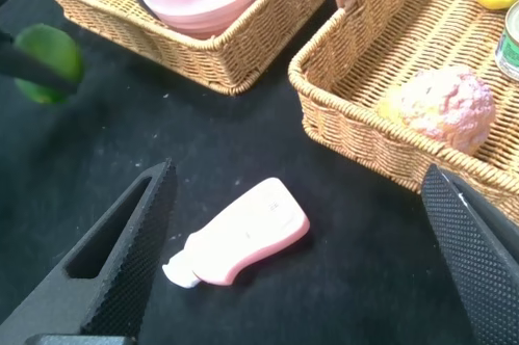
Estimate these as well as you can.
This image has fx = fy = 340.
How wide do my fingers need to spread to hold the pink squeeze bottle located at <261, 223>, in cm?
Somewhere near 4.5 cm.

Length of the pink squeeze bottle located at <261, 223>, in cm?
It's about 11.2 cm long.

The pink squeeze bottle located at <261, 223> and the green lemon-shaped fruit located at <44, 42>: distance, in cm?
28.7 cm or so.

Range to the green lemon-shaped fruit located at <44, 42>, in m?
Approximately 0.330 m.

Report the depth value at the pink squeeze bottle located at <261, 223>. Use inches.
10.0 in.

